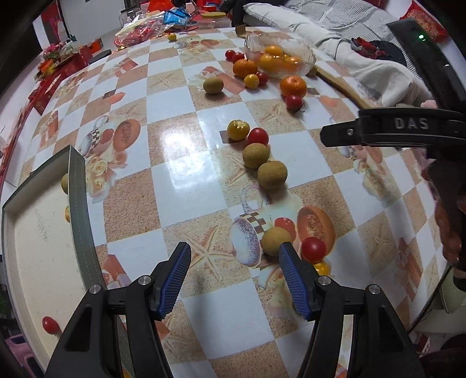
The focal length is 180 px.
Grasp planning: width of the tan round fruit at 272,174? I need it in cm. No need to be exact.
3 cm.

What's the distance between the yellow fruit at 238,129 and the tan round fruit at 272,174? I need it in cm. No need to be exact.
6 cm.

